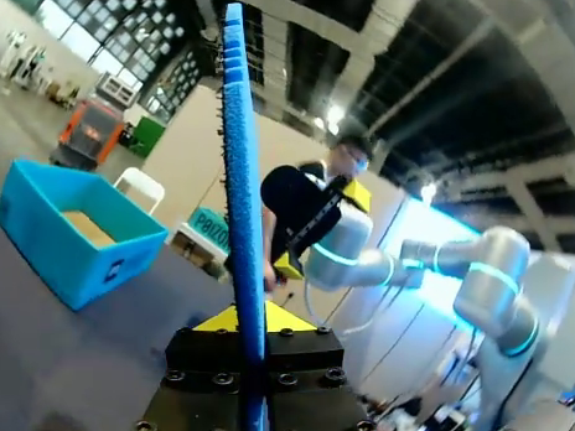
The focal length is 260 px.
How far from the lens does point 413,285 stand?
2.169 feet

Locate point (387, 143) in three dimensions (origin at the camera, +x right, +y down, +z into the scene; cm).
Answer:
(286.6, -199.6, 685.4)

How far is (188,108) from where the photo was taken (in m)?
2.499

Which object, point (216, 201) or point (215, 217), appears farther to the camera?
point (216, 201)

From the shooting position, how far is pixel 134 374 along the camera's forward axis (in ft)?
1.013

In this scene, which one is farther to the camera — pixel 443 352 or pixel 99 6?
pixel 99 6

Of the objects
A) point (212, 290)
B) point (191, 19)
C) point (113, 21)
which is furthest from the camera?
point (191, 19)

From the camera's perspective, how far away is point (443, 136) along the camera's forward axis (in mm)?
5648

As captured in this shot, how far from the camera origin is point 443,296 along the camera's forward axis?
165.7cm

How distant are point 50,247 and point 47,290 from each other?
82mm

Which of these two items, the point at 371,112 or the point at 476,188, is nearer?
the point at 476,188

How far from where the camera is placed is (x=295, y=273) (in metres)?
0.261

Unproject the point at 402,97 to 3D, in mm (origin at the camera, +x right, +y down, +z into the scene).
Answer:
(2915, -2843, 5568)

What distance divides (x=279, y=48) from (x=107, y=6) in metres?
5.202

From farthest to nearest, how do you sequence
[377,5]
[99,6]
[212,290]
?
[99,6] > [377,5] > [212,290]

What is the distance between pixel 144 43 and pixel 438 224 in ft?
27.487

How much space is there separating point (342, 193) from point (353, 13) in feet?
19.151

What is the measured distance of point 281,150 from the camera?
2.382 metres

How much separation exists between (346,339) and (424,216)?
1.266 metres

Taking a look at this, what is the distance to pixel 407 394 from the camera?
201.0 centimetres

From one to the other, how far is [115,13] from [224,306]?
831.9 cm

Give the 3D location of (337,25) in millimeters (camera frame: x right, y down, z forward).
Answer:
(1204, -3986, 4431)

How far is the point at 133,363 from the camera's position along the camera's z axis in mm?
330
